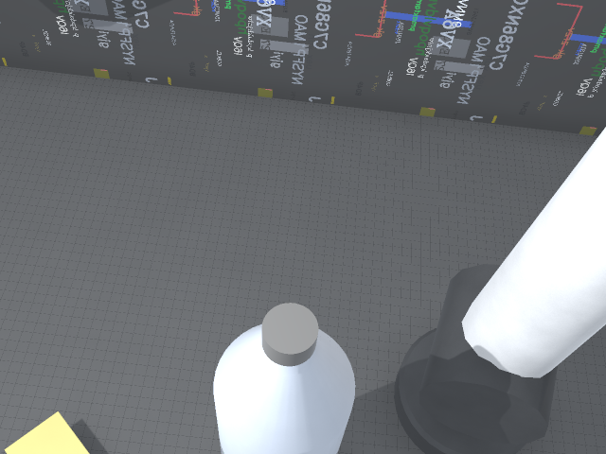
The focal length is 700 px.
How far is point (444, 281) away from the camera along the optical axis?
2.476ft

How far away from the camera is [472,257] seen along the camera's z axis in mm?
774

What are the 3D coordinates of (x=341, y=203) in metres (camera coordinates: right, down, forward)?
(0.044, -0.027, 0.806)

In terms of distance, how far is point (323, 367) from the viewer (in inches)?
15.61

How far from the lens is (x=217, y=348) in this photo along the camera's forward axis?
69.6cm

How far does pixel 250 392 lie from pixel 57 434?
0.273 metres

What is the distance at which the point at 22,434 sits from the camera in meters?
0.638

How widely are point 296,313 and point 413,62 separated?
527mm

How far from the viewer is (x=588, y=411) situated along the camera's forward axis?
0.679 metres

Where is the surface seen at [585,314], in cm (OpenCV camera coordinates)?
(17.7, 5.5, 43.3)

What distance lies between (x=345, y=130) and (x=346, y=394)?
50.3 cm

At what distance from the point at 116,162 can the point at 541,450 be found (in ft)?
1.814

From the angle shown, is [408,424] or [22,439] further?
[408,424]

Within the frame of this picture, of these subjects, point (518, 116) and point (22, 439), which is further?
point (518, 116)

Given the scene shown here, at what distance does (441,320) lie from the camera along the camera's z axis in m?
0.594

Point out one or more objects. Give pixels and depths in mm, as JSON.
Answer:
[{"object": "bottle", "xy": [282, 412], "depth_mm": 394}]

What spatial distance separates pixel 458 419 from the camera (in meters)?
0.579
